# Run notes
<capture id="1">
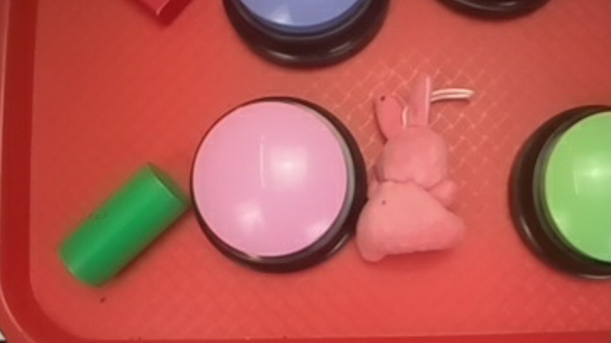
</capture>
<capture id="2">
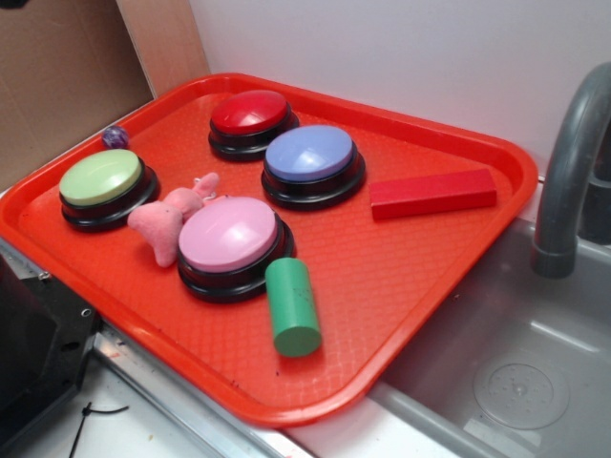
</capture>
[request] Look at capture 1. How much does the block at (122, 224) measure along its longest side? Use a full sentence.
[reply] In real life, the block at (122, 224) is about 2.5in long.
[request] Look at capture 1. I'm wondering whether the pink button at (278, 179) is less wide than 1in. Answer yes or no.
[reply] No
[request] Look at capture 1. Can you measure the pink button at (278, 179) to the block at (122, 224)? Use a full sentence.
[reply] The straight-line distance between the pink button at (278, 179) and the block at (122, 224) is 3.1in.
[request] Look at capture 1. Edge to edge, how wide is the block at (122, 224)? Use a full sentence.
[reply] A grasp on the block at (122, 224) requires a jaw opening of about 1.1in.
